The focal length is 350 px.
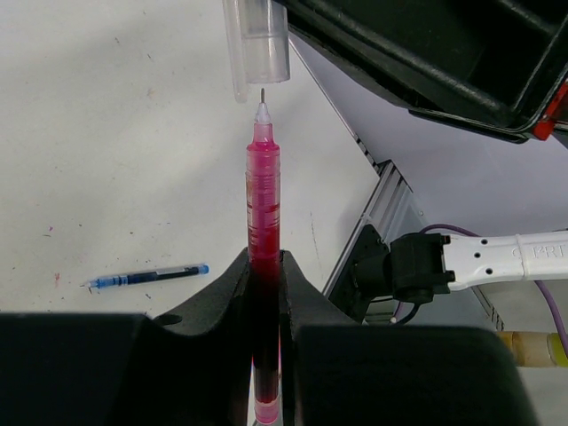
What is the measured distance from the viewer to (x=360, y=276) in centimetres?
52.0

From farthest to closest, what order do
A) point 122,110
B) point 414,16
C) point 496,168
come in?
point 496,168 > point 122,110 > point 414,16

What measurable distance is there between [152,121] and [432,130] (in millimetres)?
498

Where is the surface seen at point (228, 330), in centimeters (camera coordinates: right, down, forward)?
(-1.1, 2.4, 7.1)

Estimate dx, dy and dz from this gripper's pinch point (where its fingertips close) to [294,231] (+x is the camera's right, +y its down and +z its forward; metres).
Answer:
(0.022, 0.005, 0.340)

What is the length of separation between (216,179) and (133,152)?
3.91 inches

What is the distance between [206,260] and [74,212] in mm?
138

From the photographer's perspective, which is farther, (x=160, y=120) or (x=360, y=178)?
(x=360, y=178)

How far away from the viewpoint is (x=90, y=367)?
3.1 cm

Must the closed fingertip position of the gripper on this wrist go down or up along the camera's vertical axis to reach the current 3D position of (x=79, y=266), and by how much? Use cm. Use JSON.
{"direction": "down", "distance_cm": 2.7}

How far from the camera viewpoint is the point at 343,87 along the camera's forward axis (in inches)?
26.14

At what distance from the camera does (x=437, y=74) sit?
0.085 m

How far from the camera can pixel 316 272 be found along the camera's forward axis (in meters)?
0.497

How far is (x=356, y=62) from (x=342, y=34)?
0.021 metres

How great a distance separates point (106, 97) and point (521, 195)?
693 millimetres

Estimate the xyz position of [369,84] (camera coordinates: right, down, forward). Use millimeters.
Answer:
(29, -44, 117)

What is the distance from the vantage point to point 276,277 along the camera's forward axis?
111 mm

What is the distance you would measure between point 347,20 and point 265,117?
0.030 metres

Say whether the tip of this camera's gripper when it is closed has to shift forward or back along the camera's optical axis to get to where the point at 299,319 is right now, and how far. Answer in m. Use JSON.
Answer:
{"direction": "back", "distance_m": 0.071}

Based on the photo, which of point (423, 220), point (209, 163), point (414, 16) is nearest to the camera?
point (414, 16)

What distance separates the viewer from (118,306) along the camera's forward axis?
31.4 cm

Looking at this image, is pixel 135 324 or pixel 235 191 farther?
pixel 235 191

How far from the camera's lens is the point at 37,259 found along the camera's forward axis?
28.3cm

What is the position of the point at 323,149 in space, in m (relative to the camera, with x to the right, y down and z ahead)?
(0.068, -0.110, 0.584)

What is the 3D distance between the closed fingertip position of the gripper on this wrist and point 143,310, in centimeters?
23.0

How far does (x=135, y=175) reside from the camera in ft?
1.169

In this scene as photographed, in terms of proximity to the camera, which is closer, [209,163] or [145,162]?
[145,162]
